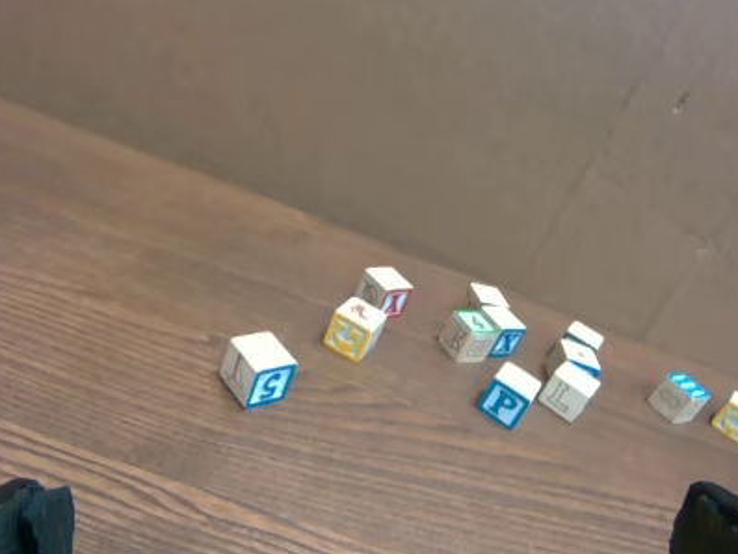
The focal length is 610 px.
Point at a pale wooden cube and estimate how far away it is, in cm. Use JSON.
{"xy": [259, 369], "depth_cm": 34.0}
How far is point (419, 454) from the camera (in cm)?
37.3
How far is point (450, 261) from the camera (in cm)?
64.3
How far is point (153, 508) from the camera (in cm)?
27.7
